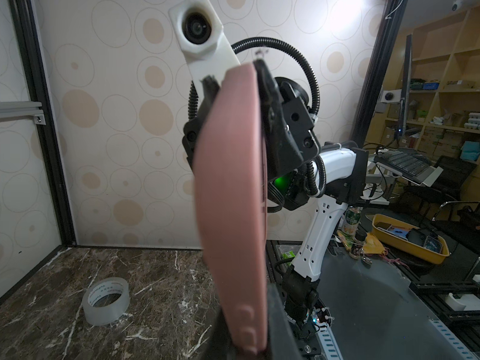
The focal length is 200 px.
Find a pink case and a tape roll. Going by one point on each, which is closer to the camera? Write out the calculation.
Pink case: at (229, 163), depth ≈ 4.5 cm
Tape roll: at (101, 315), depth ≈ 47.6 cm
Depths: 4.5 < 47.6
Answer: pink case
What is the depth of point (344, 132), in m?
0.734
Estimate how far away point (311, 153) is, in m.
0.155
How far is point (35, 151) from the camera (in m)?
0.606
